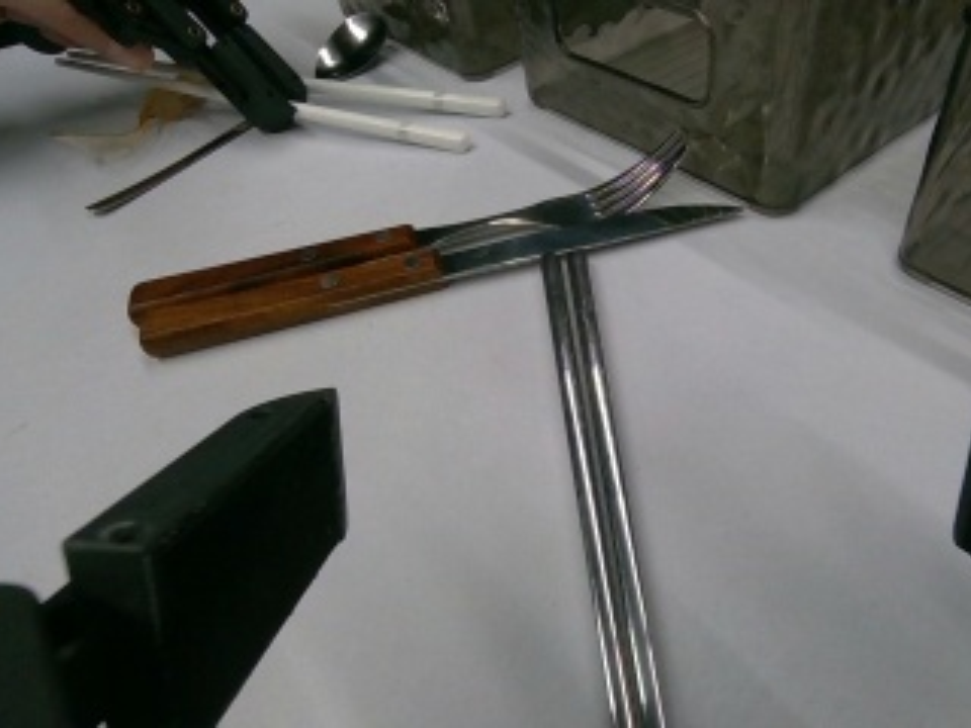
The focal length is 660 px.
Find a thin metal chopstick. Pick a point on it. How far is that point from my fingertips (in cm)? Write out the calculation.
Where the fingertips would meet: at (634, 402), depth ≈ 11.2 cm
Thin metal chopstick: at (629, 668), depth ≈ 13.4 cm
Ahead = object depth − fingertip depth = 13.4 − 11.2 = 2.2 cm
Right of the fingertips ≈ 0.1 cm
Down from the fingertips ≈ 5.6 cm
Total distance = √(ahead² + right² + down²) = √(2.2² + 0.1² + 5.6²) = 6.0 cm
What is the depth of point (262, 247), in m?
0.252
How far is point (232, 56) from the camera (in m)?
0.295
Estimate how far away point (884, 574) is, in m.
0.143
